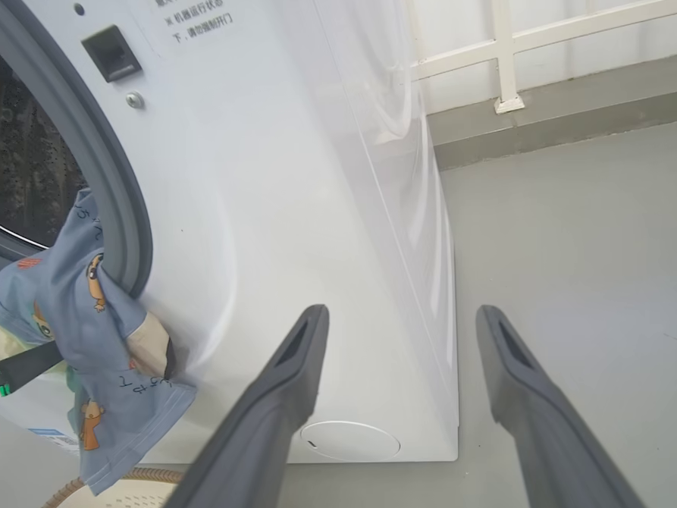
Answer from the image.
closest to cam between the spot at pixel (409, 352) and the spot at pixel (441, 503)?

The spot at pixel (409, 352) is closer to the camera.

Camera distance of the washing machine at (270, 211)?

About 20 cm from the camera.

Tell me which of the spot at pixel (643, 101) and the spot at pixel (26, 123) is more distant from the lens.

The spot at pixel (643, 101) is the more distant one.

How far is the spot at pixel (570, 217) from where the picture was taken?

59 cm, roughly.

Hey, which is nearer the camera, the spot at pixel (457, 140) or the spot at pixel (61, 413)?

The spot at pixel (61, 413) is in front.

